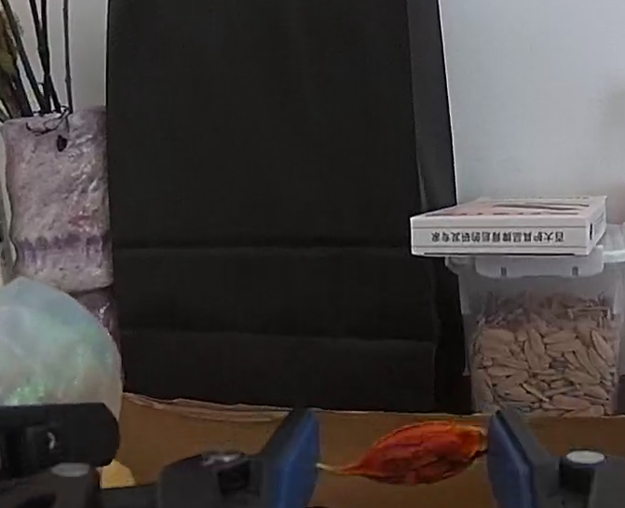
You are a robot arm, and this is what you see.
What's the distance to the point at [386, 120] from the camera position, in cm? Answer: 43.0cm
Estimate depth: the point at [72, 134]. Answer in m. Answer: 0.532m
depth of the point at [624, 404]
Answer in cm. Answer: 42.5cm
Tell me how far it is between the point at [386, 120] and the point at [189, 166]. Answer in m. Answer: 0.154m
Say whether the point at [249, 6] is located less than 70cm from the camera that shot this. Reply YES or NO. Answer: YES
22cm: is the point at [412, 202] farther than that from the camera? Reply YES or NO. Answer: YES
